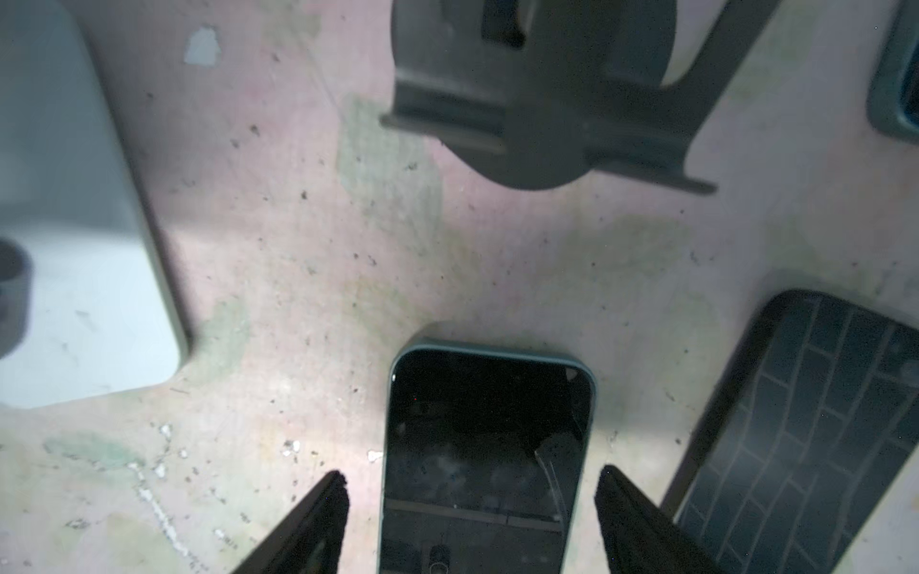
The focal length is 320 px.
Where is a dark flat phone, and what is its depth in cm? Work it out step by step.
Location: (487, 447)
Edge pixels: (384, 454), (581, 471)
Apparent span = √((581 - 384)² + (471 - 454)²) = 198 px
Actual span ≈ 7.3 cm
Depth = focal length · actual span / apparent span = 320 · 7.3 / 198 = 11.8 cm
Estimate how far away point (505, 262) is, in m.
0.112
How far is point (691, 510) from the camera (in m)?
0.123
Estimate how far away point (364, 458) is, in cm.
12.4
